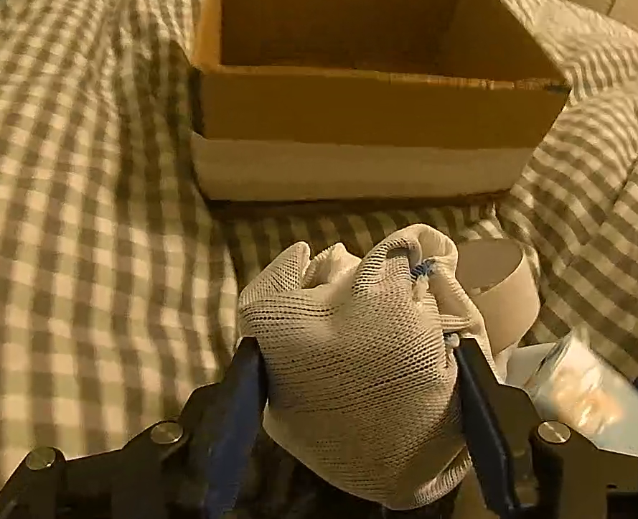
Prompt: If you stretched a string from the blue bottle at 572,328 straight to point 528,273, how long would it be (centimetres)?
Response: I don't see any blue bottle in this image.

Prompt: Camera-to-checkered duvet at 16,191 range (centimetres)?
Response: 16.7 cm

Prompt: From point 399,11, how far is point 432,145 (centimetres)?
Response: 18.6 cm

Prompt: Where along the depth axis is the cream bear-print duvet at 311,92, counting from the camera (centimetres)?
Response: I can't tell, because I don't see any cream bear-print duvet.

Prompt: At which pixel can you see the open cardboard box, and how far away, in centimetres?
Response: 375,105, 20.7 cm

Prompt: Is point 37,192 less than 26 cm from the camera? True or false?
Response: True

